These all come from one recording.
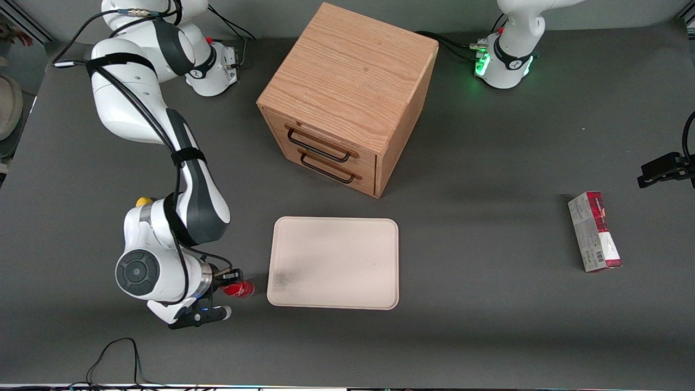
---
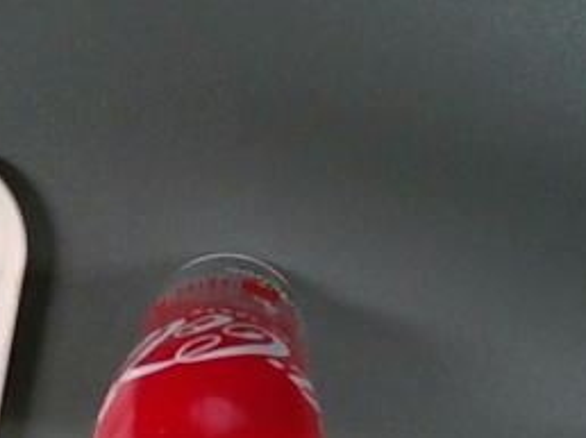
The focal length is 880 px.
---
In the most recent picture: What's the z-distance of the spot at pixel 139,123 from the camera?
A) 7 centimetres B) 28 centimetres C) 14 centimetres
B) 28 centimetres

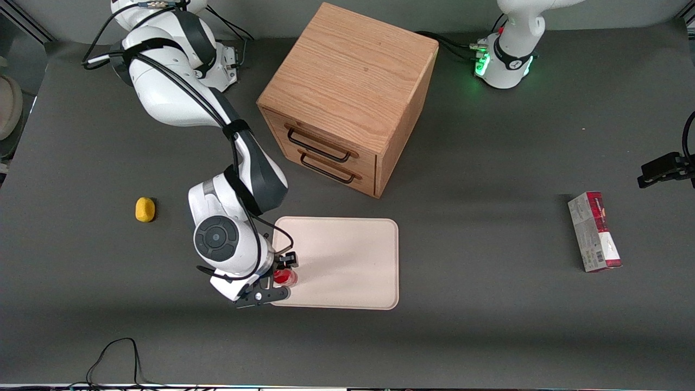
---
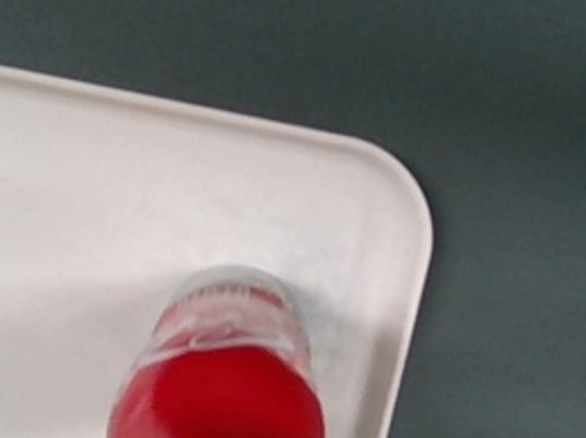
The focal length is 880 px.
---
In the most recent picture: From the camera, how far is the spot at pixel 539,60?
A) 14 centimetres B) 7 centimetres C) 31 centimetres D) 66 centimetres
C) 31 centimetres

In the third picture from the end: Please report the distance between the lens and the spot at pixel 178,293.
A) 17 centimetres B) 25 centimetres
B) 25 centimetres

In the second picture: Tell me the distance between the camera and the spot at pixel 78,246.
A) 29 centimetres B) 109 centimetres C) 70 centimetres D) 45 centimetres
A) 29 centimetres

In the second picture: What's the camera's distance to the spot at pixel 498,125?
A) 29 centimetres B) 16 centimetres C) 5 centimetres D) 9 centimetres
A) 29 centimetres

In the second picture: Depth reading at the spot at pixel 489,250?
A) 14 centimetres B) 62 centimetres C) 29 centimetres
C) 29 centimetres

